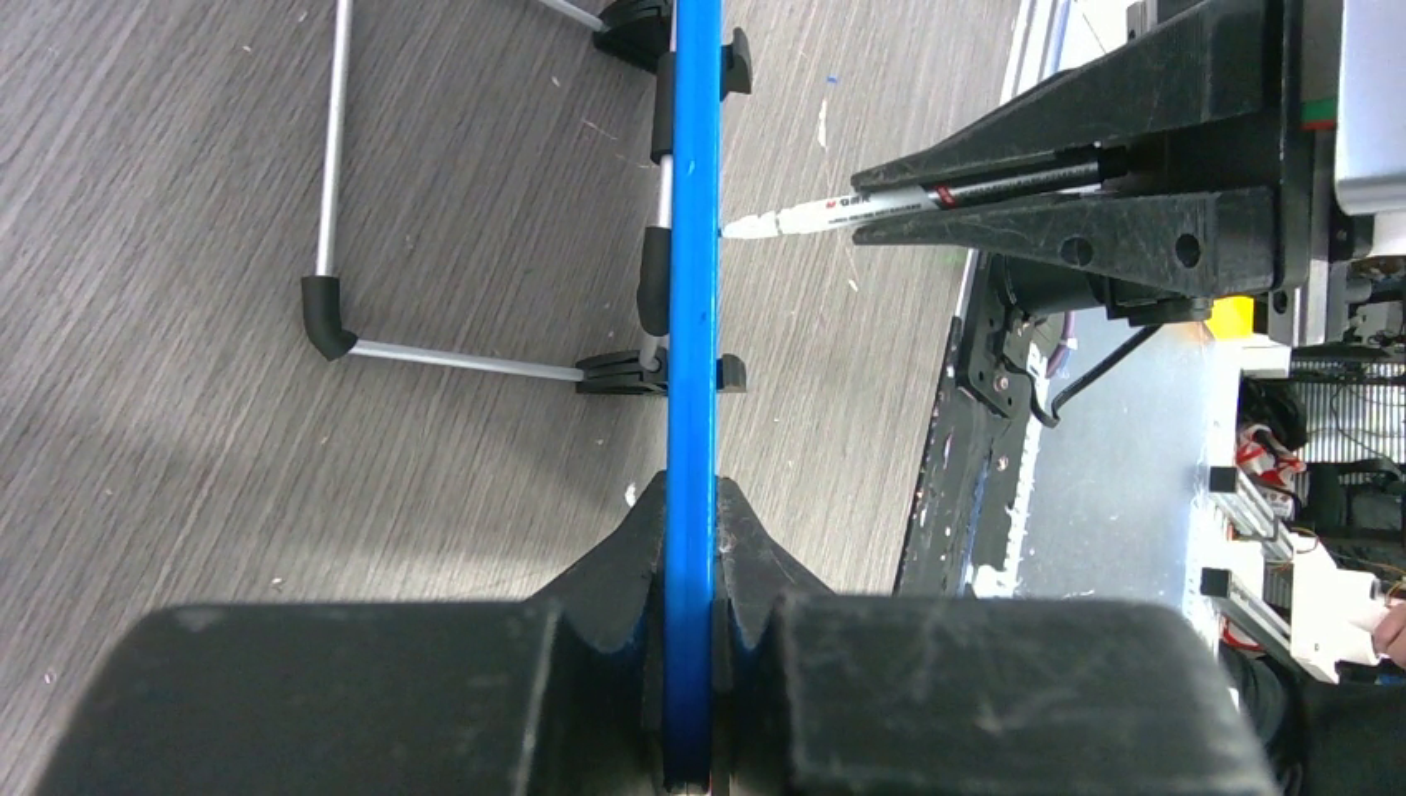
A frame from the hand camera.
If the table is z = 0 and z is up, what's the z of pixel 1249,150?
It's 0.213 m up.
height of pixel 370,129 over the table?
It's 0.000 m up.
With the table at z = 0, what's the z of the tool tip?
The tips are 0.134 m up.
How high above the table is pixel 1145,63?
It's 0.199 m up.
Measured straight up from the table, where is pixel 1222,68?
Its height is 0.213 m.
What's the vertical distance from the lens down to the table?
The camera is at 0.252 m.
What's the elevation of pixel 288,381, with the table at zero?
It's 0.000 m up.
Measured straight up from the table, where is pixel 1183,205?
It's 0.203 m up.
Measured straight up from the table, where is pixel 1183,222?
Its height is 0.202 m.
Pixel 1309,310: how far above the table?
It's 0.218 m up.
